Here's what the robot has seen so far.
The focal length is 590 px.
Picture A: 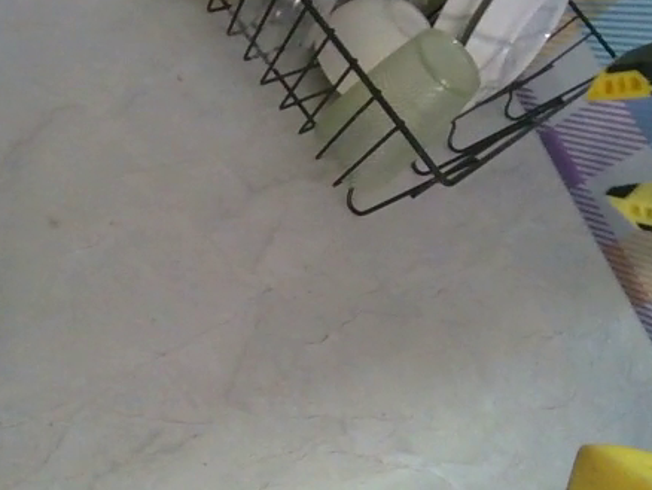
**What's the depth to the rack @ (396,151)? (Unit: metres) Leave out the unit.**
0.451

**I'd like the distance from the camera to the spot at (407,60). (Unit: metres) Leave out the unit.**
0.411

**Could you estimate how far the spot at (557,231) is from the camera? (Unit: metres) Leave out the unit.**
0.684

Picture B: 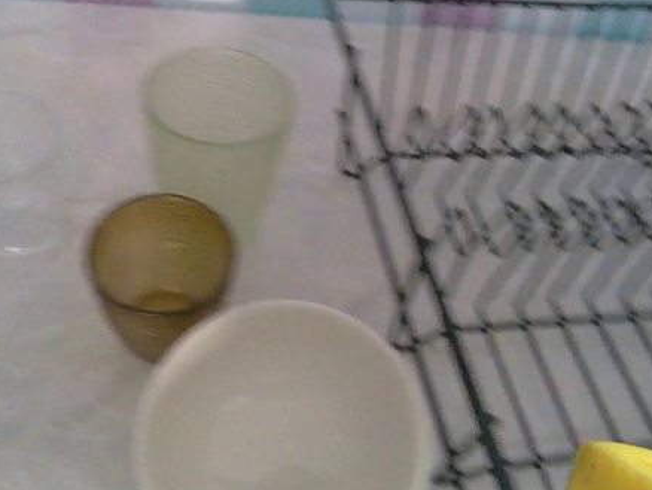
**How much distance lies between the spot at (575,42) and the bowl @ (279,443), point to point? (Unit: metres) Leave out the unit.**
0.534

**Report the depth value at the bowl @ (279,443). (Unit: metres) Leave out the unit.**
0.290

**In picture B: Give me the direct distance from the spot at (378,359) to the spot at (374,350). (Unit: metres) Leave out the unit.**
0.004

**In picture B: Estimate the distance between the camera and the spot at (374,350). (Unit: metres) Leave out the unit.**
0.250

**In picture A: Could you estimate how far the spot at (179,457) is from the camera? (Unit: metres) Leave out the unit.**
0.323

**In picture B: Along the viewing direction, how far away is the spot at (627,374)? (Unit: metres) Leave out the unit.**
0.384

